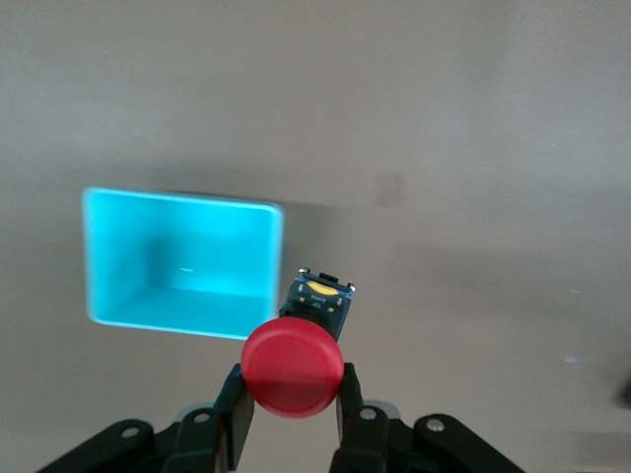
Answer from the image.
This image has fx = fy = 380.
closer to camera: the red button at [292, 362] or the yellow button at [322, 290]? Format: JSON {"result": "red button"}
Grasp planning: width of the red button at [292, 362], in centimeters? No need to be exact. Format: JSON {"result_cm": 4}
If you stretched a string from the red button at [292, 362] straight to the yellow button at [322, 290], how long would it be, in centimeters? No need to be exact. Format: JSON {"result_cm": 4}
